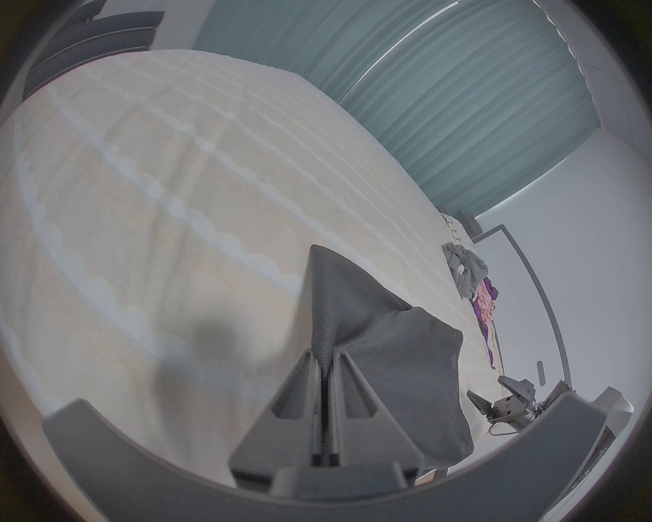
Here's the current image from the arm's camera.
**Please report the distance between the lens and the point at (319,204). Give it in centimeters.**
20.6

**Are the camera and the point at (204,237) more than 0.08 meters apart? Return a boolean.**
True

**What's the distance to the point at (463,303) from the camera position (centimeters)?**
51.5

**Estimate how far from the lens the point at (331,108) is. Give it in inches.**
25.4

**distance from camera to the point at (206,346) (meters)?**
0.080

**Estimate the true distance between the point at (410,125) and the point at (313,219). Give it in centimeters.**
151.2

